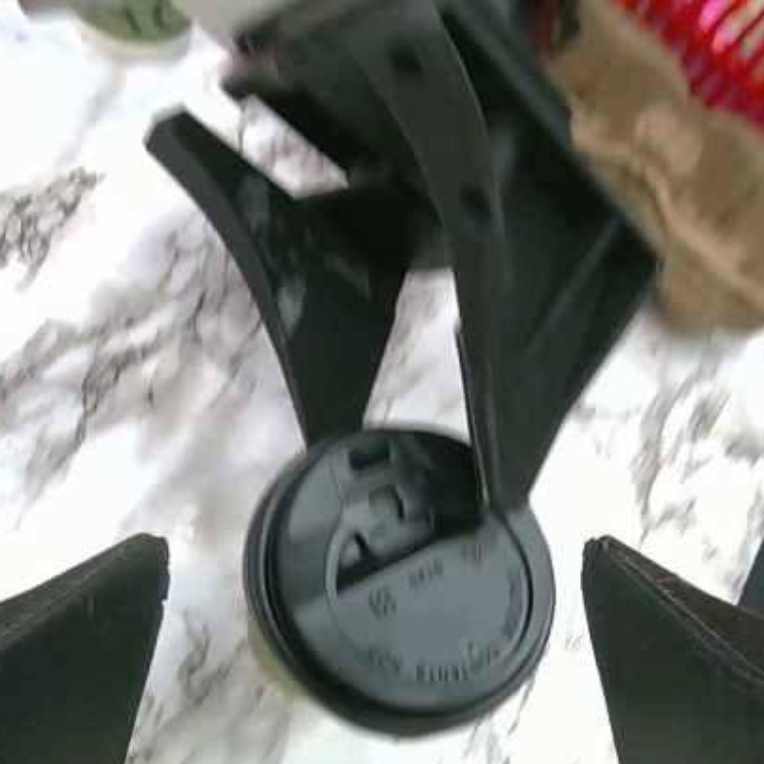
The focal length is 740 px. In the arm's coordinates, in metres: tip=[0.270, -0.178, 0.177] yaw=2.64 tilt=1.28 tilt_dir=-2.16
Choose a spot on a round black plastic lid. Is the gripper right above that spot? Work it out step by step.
Round black plastic lid: pixel (401, 596)
Spot straight below the gripper: (326, 602)
Offset right in the image ≈ 0.021 m
Offset up in the image ≈ 0.002 m
Image right, in the arm's axes = (cos(yaw), sin(yaw)) = (cos(2.64), sin(2.64)) = (-0.877, 0.481)
Image up, in the arm's axes = (-sin(yaw), cos(yaw)) = (-0.481, -0.877)
Move = offset right × image right + offset up × image up = 0.021 × (-0.877, 0.481) + 0.002 × (-0.481, -0.877) = (-0.019, 0.008) m
New position = tip + move = (0.270, -0.178) + (-0.019, 0.008) = (0.251, -0.170) m
Distance to move = √((-0.019)² + 0.008²) = 0.021 m
Lined up (within 0.02 m)? 0.021 ≥ 0.02, so no
